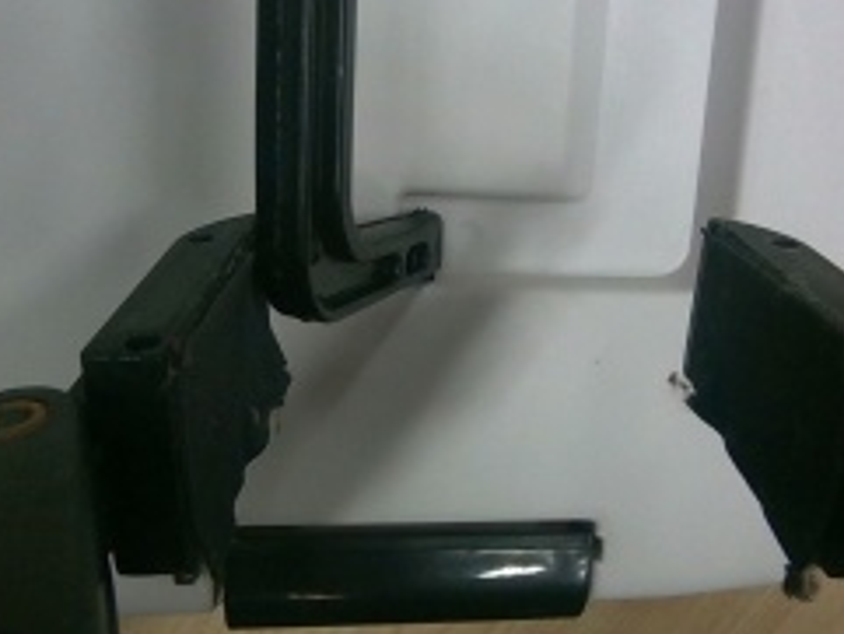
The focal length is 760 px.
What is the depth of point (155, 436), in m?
0.071
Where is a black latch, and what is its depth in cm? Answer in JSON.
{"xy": [407, 572], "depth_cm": 13.9}
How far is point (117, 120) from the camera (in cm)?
12.9
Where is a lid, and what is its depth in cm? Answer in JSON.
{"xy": [57, 92], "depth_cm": 12.7}
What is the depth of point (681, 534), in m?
0.150
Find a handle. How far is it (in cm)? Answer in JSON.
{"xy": [302, 75], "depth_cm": 7.2}
